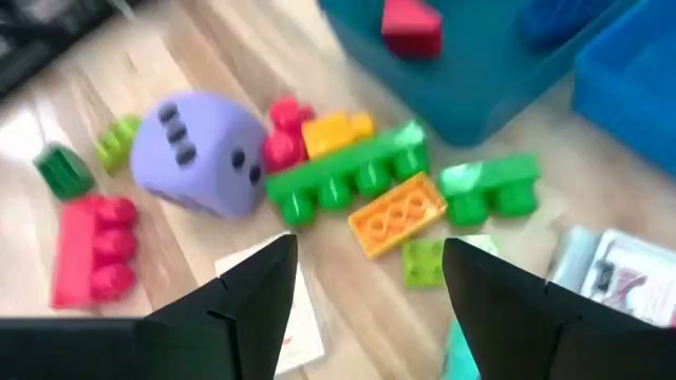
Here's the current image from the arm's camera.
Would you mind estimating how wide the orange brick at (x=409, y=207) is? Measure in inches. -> That'd be about 1.4 in.
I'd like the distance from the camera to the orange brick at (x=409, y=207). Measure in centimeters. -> Maybe 24.4 cm.
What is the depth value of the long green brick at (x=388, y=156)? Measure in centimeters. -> Its depth is about 25.4 cm.
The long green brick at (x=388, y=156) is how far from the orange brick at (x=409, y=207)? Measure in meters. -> Straight line: 0.041 m.
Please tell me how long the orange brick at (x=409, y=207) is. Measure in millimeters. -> Somewhere around 65 mm.
